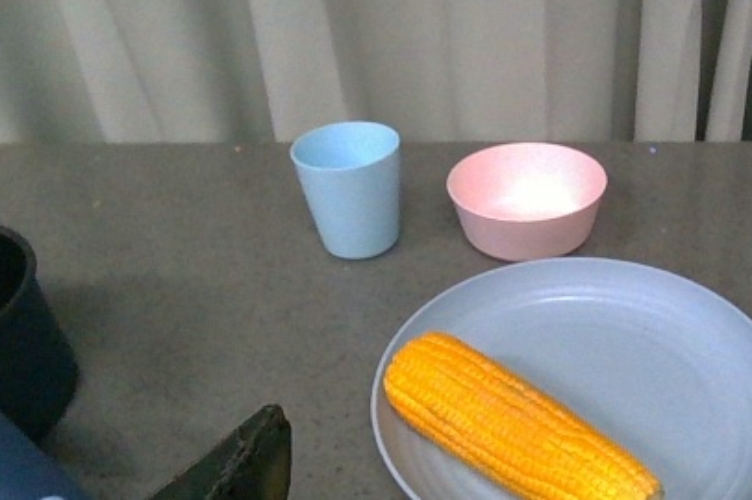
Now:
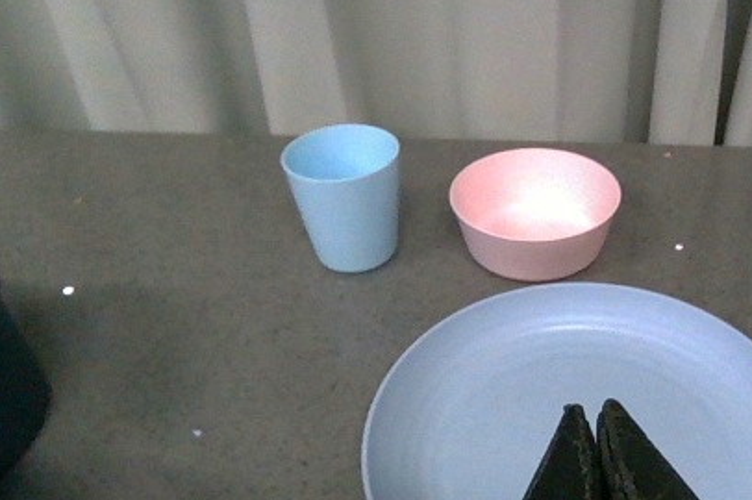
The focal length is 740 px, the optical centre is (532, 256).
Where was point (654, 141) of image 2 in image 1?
[639, 139]
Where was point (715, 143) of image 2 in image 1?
[697, 138]
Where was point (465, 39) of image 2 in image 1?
[459, 46]
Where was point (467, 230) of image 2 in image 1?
[464, 215]
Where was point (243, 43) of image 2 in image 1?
[249, 56]
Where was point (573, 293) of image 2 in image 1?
[564, 267]
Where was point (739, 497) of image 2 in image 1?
[720, 439]
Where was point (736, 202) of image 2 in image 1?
[717, 190]
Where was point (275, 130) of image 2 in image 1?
[280, 138]
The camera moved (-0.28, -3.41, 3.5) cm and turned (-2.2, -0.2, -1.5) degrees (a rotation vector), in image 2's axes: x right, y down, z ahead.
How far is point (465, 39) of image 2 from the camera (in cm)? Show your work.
Match in image 1: (459, 46)
Lens distortion: small
Without the rotation = (459, 46) rotated by (2.2, 0.2, 1.5) degrees = (467, 13)
Disparity in y = 13 - 39 = -26 px
Pixels from centre = 13 - 256 = -243 px
Depth = (focal length * move down - pixels from centre * move ahead) / disparity = (740 * (-3.41) - (-243) * 3.5) / (-26) = (-2523.4 - (-850.5)) / (-26) = -1672.9 / (-26) = 64.3 cm
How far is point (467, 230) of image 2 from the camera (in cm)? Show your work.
Match in image 1: (464, 215)
Lens distortion: small
Without the rotation = (464, 215) rotated by (2.2, 0.2, 1.5) degrees = (468, 185)
Disparity in y = 185 - 230 = -45 px
Pixels from centre = 185 - 256 = -71 px
Depth = (focal length * move down - pixels from centre * move ahead) / disparity = (740 * (-3.41) - (-71) * 3.5) / (-45) = (-2523.4 - (-248.5)) / (-45) = -2274.9 / (-45) = 50.6 cm
